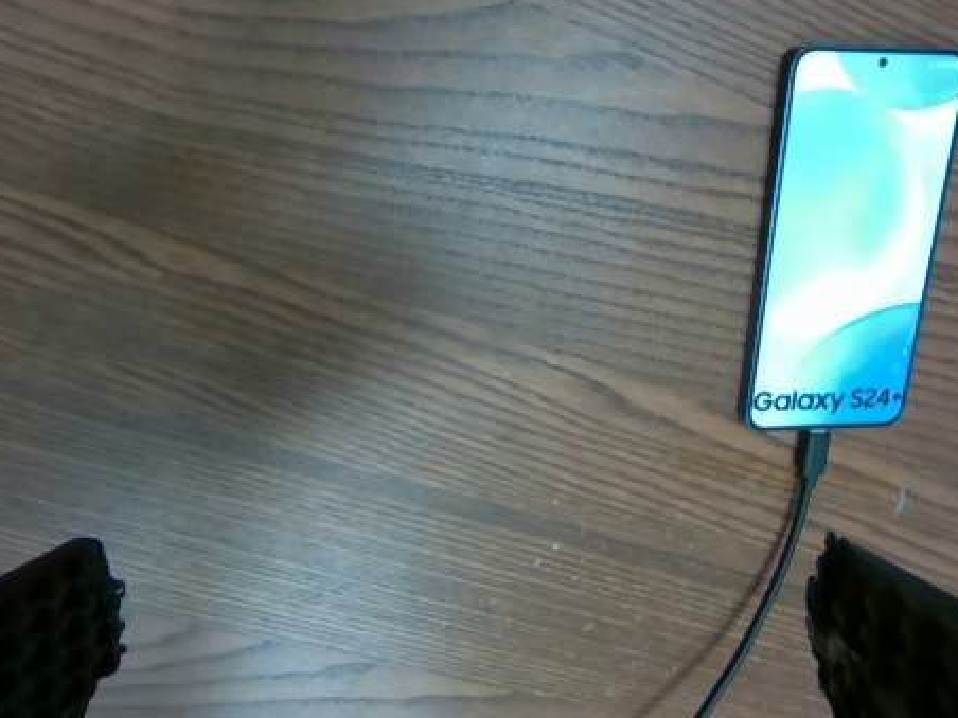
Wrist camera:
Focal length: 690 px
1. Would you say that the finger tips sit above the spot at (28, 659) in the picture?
yes
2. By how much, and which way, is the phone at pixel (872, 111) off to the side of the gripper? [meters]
0.168 to the right
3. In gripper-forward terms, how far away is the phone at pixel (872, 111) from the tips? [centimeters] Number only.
21.2
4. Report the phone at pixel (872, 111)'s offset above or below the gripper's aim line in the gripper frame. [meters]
0.034 up
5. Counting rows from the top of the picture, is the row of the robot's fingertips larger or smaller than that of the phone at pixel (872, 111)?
larger
